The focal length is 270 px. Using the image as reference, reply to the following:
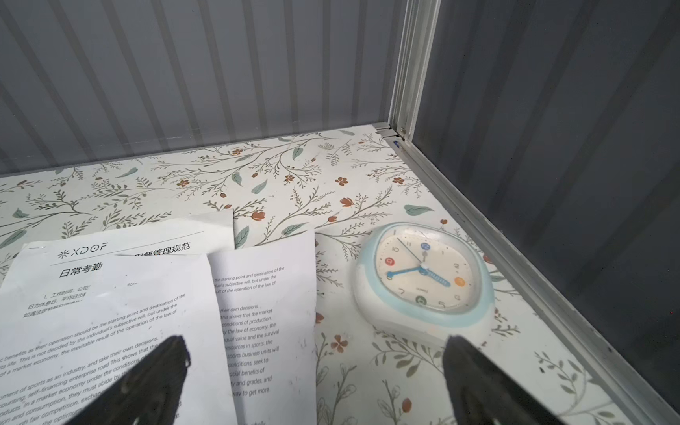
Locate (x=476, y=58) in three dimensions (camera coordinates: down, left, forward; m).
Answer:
(-0.181, -0.169, 0.340)

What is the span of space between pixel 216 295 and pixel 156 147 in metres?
0.33

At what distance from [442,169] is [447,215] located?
0.15m

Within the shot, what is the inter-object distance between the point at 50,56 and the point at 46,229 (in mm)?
218

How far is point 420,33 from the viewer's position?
1.363ft

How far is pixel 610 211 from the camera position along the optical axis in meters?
0.24

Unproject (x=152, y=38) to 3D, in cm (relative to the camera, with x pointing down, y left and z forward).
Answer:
(-22.2, 25.4, 32.8)

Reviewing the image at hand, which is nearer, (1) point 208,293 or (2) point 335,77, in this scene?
(1) point 208,293

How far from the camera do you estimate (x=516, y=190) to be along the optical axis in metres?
0.33

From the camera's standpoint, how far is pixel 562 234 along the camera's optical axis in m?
0.29

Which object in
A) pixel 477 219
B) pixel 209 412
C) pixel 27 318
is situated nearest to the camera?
pixel 209 412

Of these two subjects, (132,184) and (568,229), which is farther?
(132,184)

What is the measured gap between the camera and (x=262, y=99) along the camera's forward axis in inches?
16.66

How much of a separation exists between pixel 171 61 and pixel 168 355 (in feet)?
1.35

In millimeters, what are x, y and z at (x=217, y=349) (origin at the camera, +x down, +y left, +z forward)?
(97, 93, 198)

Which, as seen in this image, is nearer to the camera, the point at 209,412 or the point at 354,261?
the point at 209,412

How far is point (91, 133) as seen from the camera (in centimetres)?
37.5

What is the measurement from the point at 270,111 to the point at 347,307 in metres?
0.34

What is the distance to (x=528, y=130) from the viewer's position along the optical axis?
0.30 meters

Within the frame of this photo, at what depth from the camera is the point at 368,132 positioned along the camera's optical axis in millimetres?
446

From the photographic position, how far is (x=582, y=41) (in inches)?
9.31

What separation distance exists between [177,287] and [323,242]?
0.462 feet

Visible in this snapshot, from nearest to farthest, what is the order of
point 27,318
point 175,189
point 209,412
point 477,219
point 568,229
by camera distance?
point 209,412
point 27,318
point 568,229
point 175,189
point 477,219
